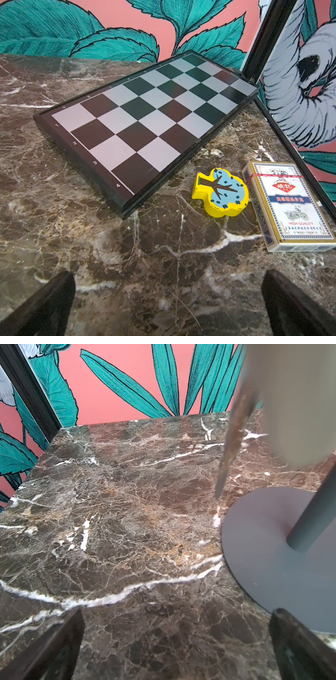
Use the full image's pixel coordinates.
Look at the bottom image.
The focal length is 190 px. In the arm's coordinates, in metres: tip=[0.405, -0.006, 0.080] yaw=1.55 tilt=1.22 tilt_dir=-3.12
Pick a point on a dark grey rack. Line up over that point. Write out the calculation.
Dark grey rack: at (307, 562)
Spot straight below the gripper: (183, 644)
Gap right in the picture ≈ 0.111 m
Gap up in the picture ≈ 0.054 m
Picture right, in the arm's axes = (cos(yaw), sin(yaw)) = (cos(1.55), sin(1.55)) = (0.021, 1.000)
Picture up, in the arm's axes = (-sin(yaw), cos(yaw)) = (-1.000, 0.021)
Move = gap right × picture right + gap up × picture up = 0.111 × (0.021, 1.000) + 0.054 × (-1.000, 0.021) = (-0.052, 0.112) m
Target = tip + move = (0.405, -0.006) + (-0.052, 0.112) = (0.353, 0.106) m
Distance to move = √((-0.052)² + 0.112²) = 0.123 m
Lined up before moving (within 0.02 m)? 0.123 ≥ 0.02, so no
